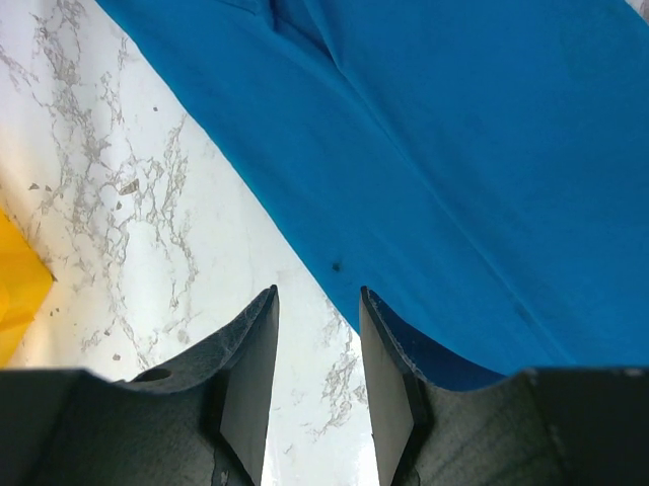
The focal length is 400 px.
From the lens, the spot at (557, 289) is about 8.7 inches away.
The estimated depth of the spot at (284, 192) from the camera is 10.7 inches.
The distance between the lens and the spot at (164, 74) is 11.4 inches.
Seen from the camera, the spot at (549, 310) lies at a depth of 8.9 inches.
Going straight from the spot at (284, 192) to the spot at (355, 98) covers 3.0 inches.
